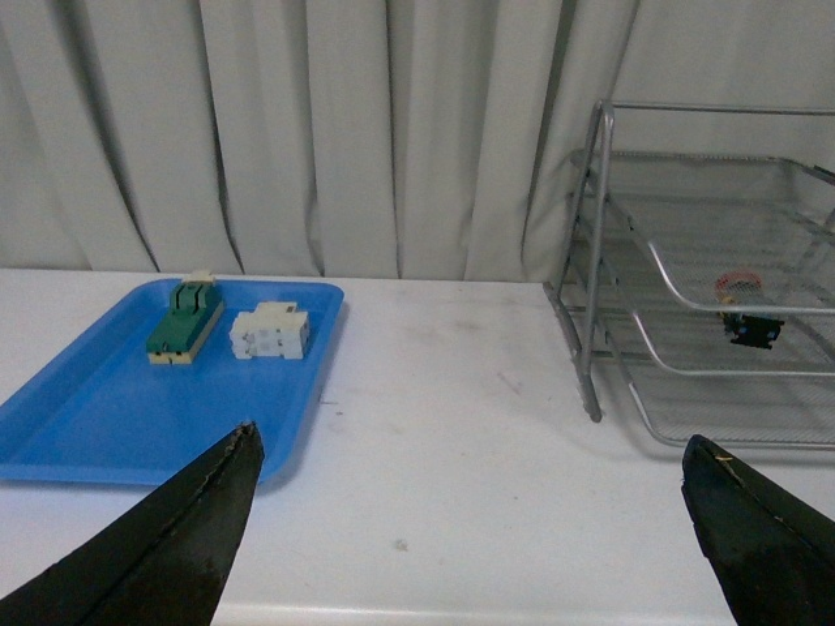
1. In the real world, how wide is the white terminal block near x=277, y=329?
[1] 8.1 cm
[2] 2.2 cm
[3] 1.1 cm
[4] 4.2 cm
1
